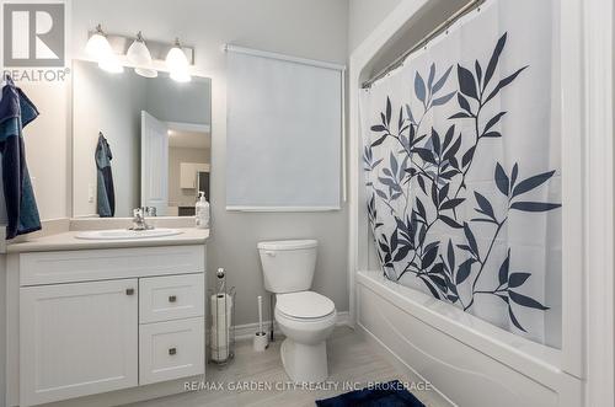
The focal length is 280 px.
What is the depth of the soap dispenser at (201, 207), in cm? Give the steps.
Edge pixels: (202, 191), (202, 228)
Physical size parallel to the image plane ≈ 25.1 cm
Size in the image = 228 - 191 = 37 px
Distance = focal length * physical size / size in the image = 280 * 25.1 / 37 = 189.9 cm
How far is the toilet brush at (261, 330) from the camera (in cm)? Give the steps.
Edge pixels: (260, 295), (260, 351)
Physical size parallel to the image plane ≈ 38.8 cm
Size in the image = 351 - 295 = 56 px
Distance = focal length * physical size / size in the image = 280 * 38.8 / 56 = 194.0 cm
